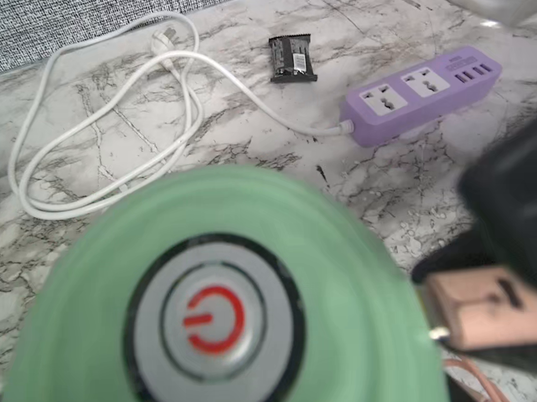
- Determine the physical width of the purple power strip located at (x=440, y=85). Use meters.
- 0.054 m
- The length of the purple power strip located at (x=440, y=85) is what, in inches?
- 6.3 in
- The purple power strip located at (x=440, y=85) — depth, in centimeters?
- 30.0 cm
